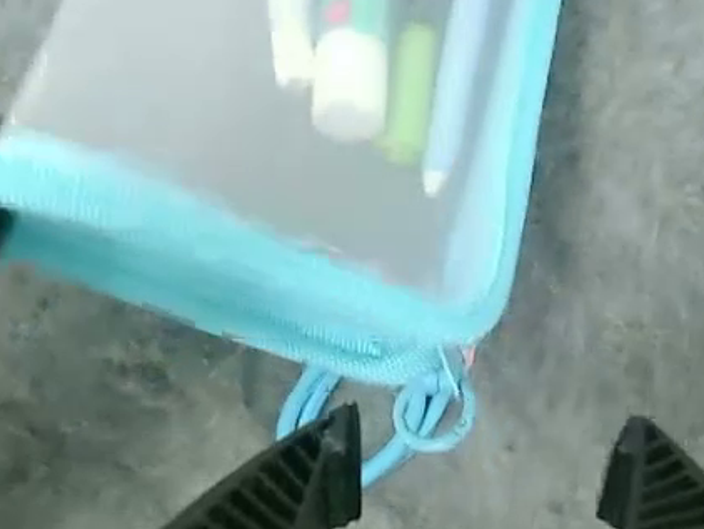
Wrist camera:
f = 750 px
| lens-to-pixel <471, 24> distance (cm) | 26.4 |
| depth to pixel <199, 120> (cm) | 25.1 |
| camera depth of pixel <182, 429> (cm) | 25.5 |
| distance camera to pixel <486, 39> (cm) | 26.2 |
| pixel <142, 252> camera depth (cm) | 20.4 |
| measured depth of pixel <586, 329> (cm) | 25.7 |
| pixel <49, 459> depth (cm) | 25.5 |
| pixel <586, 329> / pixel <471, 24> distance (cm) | 11.3 |
